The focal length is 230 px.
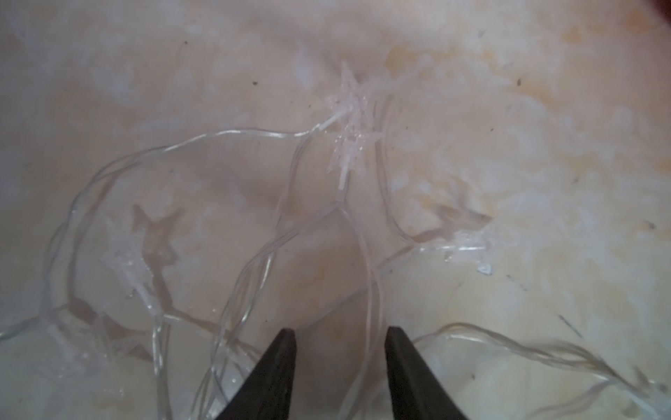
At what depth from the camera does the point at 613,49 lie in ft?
0.48

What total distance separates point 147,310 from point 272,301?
5.0cm

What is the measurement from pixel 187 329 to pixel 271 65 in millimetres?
122

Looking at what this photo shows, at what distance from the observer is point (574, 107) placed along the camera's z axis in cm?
13.7

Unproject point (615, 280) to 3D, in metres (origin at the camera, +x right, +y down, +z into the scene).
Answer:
(0.140, 0.034, 0.119)

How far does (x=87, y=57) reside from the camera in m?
0.11

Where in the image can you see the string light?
[348, 120]

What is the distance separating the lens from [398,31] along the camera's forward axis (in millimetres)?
135

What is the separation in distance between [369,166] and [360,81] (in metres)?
0.04

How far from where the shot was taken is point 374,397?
9.9cm

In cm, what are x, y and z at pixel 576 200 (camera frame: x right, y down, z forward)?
(12.6, -0.4, 12.5)

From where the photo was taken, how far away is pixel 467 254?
114 millimetres

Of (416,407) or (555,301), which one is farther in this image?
(555,301)

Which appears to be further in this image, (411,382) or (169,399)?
(169,399)

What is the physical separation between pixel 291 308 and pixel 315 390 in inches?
1.25

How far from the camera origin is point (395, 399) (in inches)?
3.28

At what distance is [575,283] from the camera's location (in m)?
0.12

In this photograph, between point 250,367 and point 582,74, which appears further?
point 582,74
